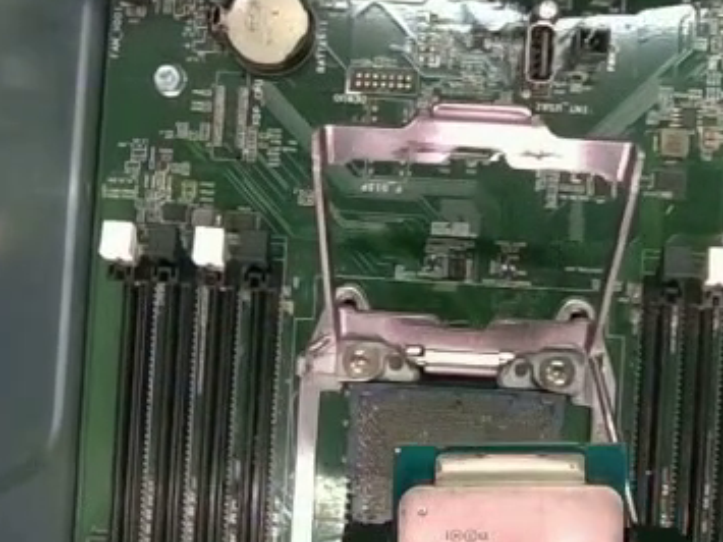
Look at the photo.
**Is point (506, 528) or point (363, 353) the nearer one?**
Point (506, 528)

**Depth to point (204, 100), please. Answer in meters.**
Approximately 0.203m

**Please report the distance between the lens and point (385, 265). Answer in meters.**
Approximately 0.199m

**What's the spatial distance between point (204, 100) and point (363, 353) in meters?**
Approximately 0.073m

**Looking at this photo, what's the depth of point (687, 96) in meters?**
Approximately 0.190m

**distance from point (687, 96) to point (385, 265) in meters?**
Approximately 0.086m

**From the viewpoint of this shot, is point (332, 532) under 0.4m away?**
Yes

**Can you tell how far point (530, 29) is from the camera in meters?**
Approximately 0.182m

